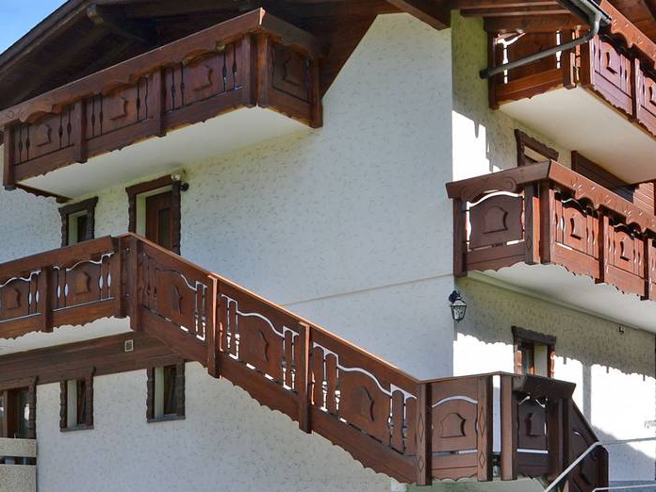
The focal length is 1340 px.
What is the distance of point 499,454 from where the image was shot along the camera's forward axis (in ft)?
49.4

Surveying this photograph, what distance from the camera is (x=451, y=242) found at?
17.0 m

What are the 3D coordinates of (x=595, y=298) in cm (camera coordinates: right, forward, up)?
(380, 1921, -75)

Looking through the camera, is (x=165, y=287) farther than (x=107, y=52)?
No

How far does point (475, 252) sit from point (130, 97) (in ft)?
19.2

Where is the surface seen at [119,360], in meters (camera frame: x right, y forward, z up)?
(-3.24, 20.63, -1.78)

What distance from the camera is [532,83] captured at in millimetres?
17823

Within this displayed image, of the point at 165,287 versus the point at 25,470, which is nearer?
the point at 165,287

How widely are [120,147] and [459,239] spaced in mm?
5495

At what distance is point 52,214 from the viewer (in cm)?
2311

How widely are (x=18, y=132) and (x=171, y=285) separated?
5146 millimetres

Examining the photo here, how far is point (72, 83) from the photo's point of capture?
65.4 feet

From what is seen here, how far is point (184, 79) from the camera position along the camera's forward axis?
1857 cm

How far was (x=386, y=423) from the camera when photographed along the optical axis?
15.4m

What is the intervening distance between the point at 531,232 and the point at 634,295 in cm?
344

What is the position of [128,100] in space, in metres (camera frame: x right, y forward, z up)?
(-2.91, 19.42, 2.13)

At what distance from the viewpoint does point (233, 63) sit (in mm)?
17839

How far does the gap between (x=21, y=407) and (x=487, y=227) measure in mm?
9877

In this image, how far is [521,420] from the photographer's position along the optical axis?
1529 cm

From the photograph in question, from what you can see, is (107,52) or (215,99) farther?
(107,52)

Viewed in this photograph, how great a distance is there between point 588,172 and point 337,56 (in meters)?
4.98
